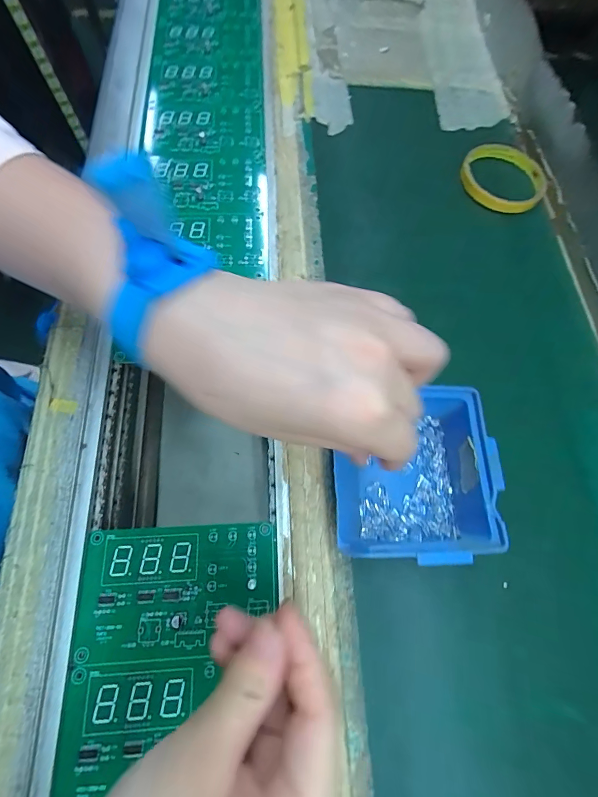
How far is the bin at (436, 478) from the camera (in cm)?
24.3
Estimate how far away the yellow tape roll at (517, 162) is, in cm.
38.1
